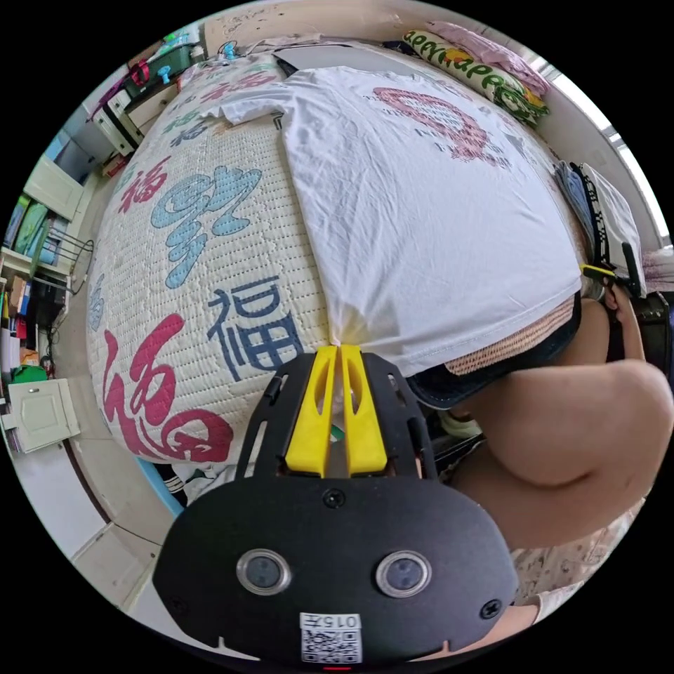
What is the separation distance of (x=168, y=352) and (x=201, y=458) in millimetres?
175

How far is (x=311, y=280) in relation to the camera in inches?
9.54

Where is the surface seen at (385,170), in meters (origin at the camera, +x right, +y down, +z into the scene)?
(0.076, -0.285, 0.248)

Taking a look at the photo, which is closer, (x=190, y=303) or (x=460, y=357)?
(x=190, y=303)

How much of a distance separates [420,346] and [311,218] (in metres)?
0.232

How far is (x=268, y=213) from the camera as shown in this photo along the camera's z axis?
247 mm

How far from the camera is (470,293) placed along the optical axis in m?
0.253

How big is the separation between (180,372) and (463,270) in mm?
428

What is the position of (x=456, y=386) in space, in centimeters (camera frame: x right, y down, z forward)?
(20.1, 7.3, 29.9)

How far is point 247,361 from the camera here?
230 millimetres

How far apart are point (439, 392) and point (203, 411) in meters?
0.353

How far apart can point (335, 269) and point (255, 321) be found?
0.393 feet

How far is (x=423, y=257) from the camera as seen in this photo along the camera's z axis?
24.9cm

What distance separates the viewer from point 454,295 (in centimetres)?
25.1

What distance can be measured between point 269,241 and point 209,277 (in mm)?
98

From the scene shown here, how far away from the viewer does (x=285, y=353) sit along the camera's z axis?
23.7 cm

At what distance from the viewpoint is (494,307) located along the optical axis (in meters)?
0.257

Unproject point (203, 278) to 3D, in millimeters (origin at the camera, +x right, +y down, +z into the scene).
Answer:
(-192, -92, 231)

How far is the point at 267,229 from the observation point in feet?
0.804
